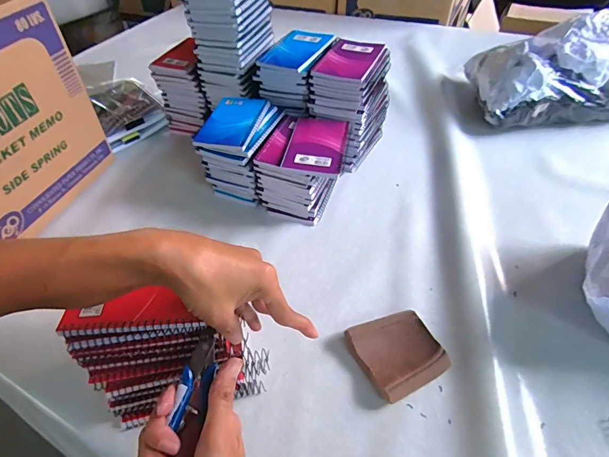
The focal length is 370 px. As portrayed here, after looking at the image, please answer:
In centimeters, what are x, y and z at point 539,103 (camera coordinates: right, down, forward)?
(42.3, -22.8, 71.9)

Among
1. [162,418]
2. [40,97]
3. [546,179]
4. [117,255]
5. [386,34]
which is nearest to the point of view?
[117,255]

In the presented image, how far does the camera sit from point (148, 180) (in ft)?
2.167

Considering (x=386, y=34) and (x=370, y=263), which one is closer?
(x=370, y=263)

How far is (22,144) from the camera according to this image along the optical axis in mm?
501

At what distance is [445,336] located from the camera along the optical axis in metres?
0.462

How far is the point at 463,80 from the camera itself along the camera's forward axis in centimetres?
89.3

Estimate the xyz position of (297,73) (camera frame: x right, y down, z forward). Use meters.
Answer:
(-0.013, -0.246, 0.587)

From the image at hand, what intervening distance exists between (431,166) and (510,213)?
148 mm

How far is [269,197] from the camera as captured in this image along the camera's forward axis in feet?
1.910

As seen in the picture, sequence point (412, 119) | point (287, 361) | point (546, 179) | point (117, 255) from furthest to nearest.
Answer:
point (412, 119) → point (546, 179) → point (287, 361) → point (117, 255)

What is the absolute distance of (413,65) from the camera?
954mm

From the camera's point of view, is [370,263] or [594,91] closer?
[370,263]

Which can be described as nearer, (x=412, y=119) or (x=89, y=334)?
(x=89, y=334)

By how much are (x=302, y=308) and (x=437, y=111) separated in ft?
1.800

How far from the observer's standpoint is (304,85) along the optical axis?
0.598 m

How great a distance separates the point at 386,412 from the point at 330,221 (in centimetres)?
28.7

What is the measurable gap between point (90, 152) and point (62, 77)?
130mm

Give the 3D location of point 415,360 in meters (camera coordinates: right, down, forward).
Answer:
(0.120, 0.145, 0.421)

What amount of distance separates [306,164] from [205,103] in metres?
0.306

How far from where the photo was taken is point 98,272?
0.721 ft

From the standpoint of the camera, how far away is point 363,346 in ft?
1.409

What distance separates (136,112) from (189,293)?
0.673 metres
